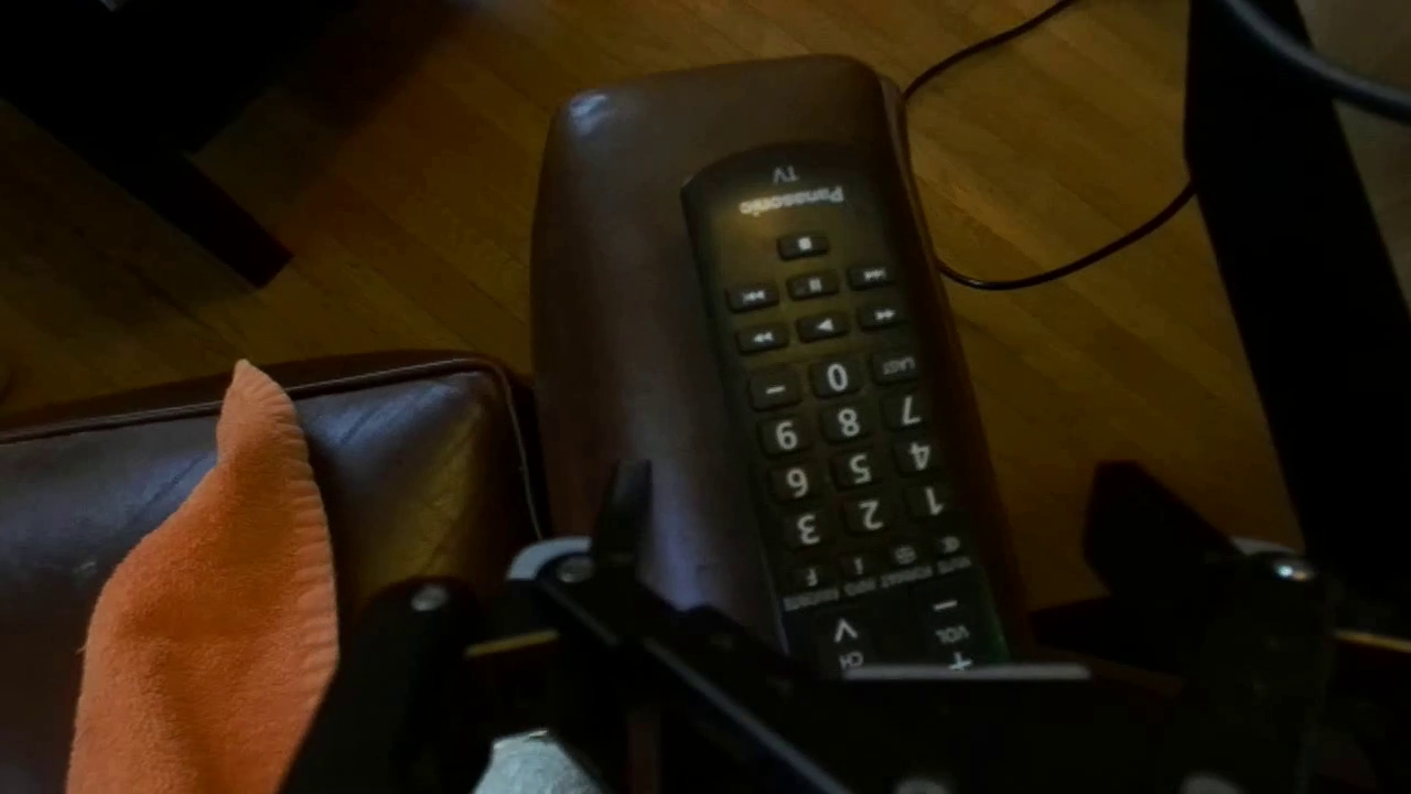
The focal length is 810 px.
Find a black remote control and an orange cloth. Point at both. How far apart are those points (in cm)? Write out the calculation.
Black remote control: pixel (864, 527), depth ≈ 18.3 cm
Orange cloth: pixel (213, 630), depth ≈ 30.0 cm
Offset in the image plane ≈ 22.7 cm
Depth offset = 30.0 - 18.3 = 11.7 cm
Straight-line distance = √(offset in the image plane² + depth offset²) = √(22.7² + 11.7²) = 25.5 cm
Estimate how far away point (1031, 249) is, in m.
0.959
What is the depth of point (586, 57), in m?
0.950
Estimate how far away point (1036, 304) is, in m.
0.946
